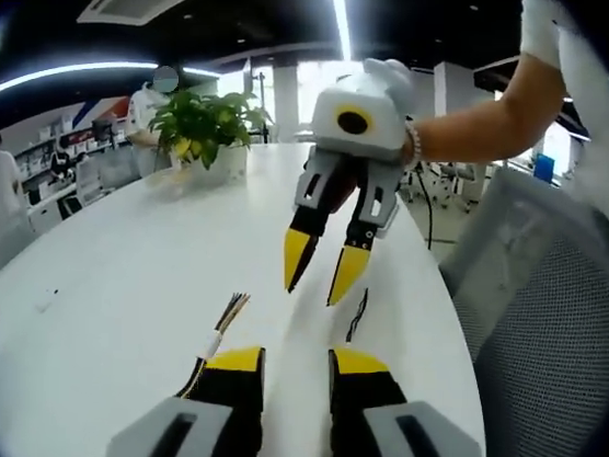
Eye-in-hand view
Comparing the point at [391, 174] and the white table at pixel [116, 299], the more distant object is the white table at pixel [116, 299].
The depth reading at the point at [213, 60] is three hundred seventy-seven centimetres.
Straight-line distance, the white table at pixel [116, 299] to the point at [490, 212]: fifty centimetres.
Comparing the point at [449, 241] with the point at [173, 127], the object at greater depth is the point at [449, 241].
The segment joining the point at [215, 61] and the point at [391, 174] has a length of five hundred fifty-four centimetres.
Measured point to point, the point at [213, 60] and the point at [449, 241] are five hundred thirty-seven centimetres apart.
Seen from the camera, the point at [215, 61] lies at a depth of three hundred eighty-five centimetres.
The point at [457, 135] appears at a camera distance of twenty-two centimetres.
